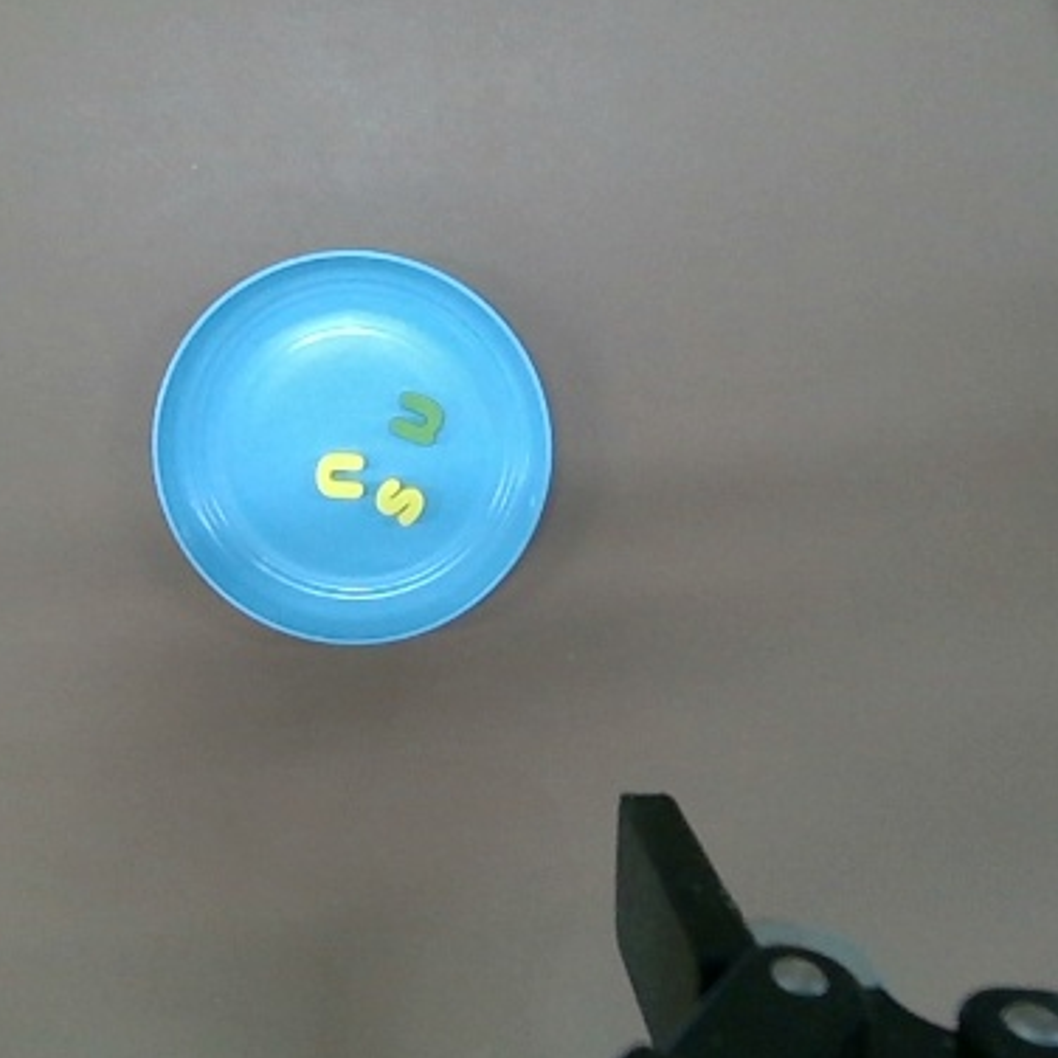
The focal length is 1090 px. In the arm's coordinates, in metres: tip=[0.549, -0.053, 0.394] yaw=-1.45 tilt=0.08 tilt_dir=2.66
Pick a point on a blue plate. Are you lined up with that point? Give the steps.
Blue plate: at (350, 420)
Where the gripper would land: (382, 411)
Error right in the image ≈ -0.017 m
Error up in the image ≈ -0.004 m
Image right, in the arm's axes = (cos(yaw), sin(yaw)) = (cos(-1.45), sin(-1.45)) = (0.121, -0.993)
Image up, in the arm's axes = (-sin(yaw), cos(yaw)) = (0.993, 0.121)
Move = error right · image right + error up · image up = -0.017 · (0.121, -0.993) + (-0.004) · (0.993, 0.121) = (-0.006, 0.016) m
New position = tip + move = (0.549, -0.053) + (-0.006, 0.016) = (0.543, -0.037) m
Distance to move = √((-0.006)² + 0.016²) = 0.017 m
Lined up (within 0.02 m)? 0.017 < 0.02, so yes
